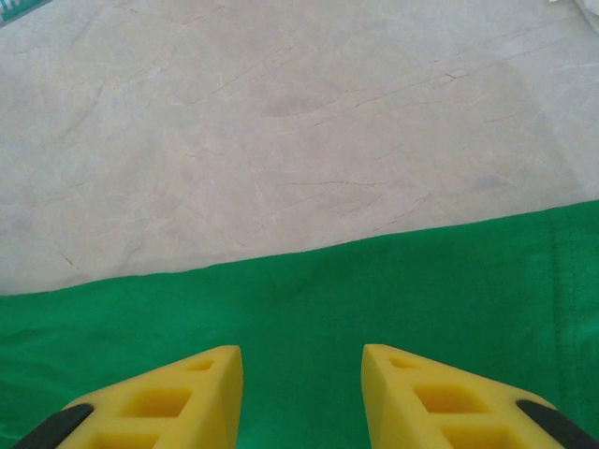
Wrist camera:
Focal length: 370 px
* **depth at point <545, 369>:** 14.5 cm.
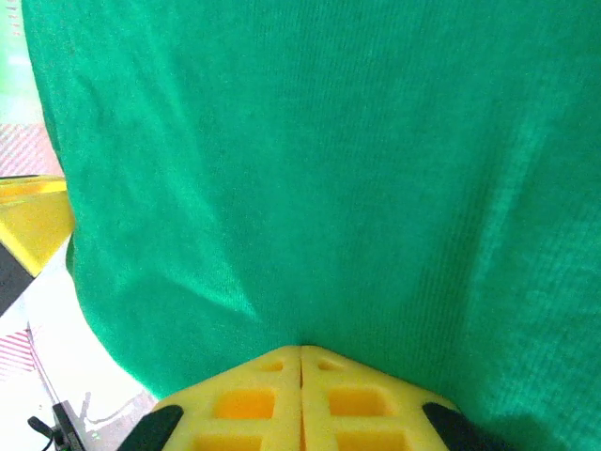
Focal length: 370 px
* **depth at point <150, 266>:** 13.3 cm.
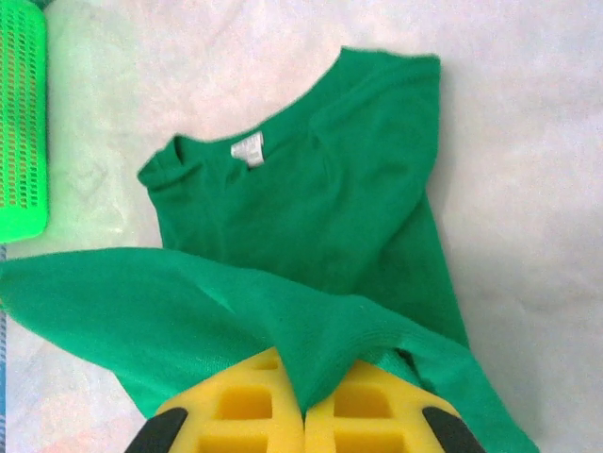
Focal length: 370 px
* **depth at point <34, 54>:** 46.8 cm.
